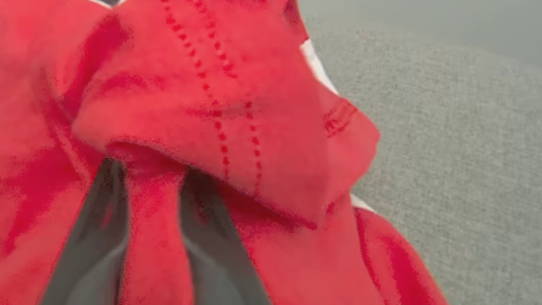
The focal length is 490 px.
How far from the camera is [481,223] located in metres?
0.203

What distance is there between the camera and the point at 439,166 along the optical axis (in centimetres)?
22.0

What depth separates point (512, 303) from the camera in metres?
0.183

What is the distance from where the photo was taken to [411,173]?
215 millimetres

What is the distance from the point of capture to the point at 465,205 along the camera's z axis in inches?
8.16

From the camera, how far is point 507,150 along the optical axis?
23.2cm

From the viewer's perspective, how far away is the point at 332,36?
0.282 meters

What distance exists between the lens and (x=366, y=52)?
27.3cm

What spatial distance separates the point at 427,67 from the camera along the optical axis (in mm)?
270
